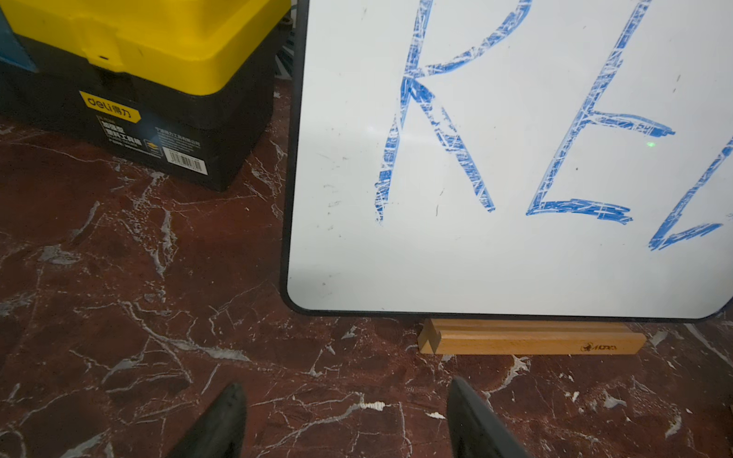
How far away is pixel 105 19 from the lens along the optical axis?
18.7 centimetres

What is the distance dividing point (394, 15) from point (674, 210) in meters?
0.25

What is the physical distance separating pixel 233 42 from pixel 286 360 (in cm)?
23.5

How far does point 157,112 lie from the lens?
8.88 inches

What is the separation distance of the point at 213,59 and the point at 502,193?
210 mm

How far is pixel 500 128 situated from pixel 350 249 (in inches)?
4.53

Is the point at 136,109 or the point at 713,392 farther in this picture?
the point at 713,392

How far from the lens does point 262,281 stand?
0.29m

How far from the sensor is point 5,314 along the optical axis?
0.22m

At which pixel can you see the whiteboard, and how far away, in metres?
(527, 131), 0.192 metres

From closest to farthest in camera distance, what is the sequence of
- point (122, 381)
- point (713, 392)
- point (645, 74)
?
1. point (645, 74)
2. point (122, 381)
3. point (713, 392)

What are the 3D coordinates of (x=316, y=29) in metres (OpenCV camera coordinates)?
(-0.024, -0.090, 0.144)

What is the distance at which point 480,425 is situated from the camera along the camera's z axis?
0.255 ft

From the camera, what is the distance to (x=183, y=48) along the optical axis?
191 millimetres

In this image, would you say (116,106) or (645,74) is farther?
(116,106)

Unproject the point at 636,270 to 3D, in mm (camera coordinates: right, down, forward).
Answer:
(222, 31, 276)

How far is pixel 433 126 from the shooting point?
7.07 inches

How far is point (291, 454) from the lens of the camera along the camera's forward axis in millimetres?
230
